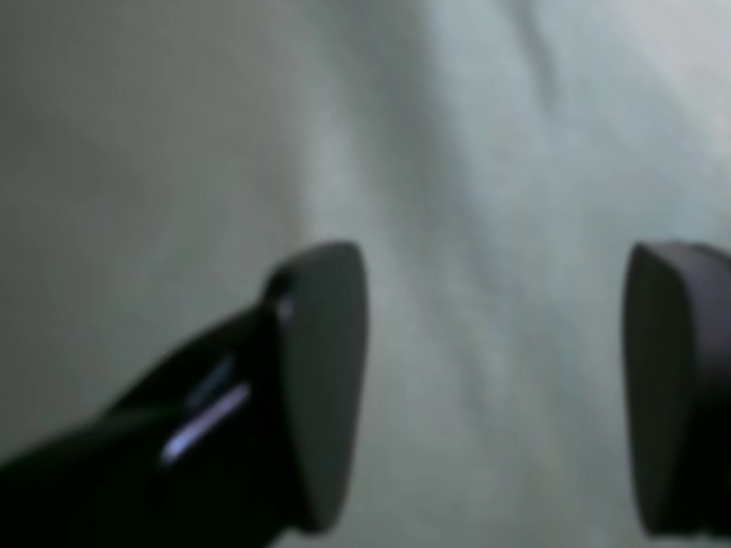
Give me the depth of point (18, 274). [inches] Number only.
7.2
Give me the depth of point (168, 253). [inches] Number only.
7.5
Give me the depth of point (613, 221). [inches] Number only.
8.4
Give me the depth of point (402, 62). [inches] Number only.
8.8
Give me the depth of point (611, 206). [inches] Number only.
8.5
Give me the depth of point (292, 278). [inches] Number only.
3.7
